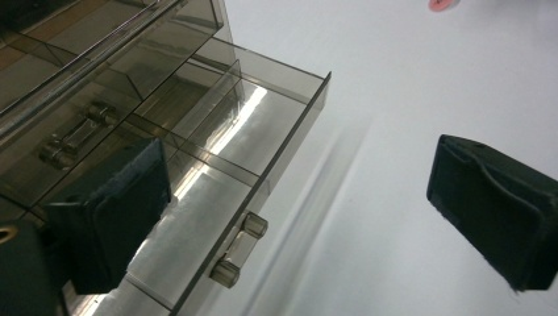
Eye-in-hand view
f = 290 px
Operator: Tell me how far into the scene pixel (x=209, y=41) sits, measured from the camera. Give it in inches.
Robot: ~7.3 in.
Operator: Measured from the camera, is pixel (x=315, y=98) farther than pixel (x=17, y=144)? Reply YES or NO.
Robot: YES.
Operator: Identify whichever of pixel (x=475, y=163) and pixel (x=186, y=99) lies farther from the camera.
Robot: Pixel (x=186, y=99).
Operator: How much extra distance from the camera does pixel (x=254, y=233) have compared with pixel (x=130, y=190), in inches?
Robot: ~2.6 in.
Operator: Not the pixel distance, the real one: how far is pixel (x=130, y=190) from pixel (x=17, y=144), in inches?
Robot: ~3.1 in.
